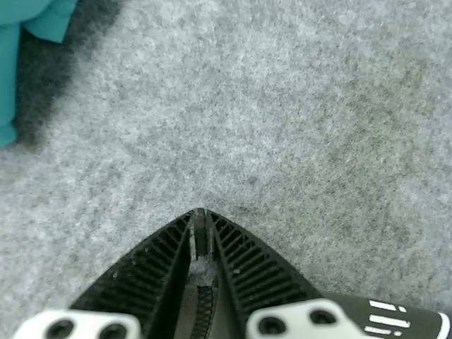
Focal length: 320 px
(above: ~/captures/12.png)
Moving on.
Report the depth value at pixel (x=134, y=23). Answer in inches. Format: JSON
{"answer_in": 5.1}
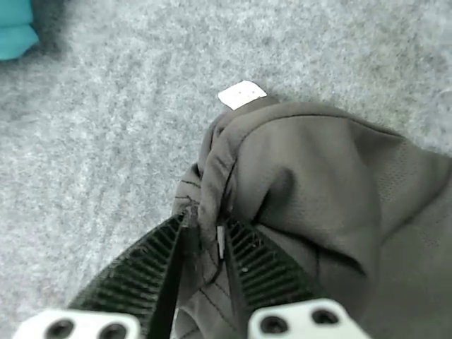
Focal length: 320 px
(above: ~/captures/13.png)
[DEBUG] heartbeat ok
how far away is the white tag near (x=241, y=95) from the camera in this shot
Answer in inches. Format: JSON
{"answer_in": 5.4}
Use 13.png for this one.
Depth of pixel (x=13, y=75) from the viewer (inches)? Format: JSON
{"answer_in": 5.4}
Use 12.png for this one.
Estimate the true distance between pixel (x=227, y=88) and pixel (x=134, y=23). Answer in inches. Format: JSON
{"answer_in": 1.8}
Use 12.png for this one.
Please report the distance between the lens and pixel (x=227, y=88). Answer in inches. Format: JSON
{"answer_in": 5.3}
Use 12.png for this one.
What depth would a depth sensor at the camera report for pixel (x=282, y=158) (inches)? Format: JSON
{"answer_in": 5.5}
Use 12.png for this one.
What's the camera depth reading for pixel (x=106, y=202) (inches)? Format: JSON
{"answer_in": 5.2}
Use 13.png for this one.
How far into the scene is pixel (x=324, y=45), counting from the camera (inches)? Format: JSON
{"answer_in": 5.4}
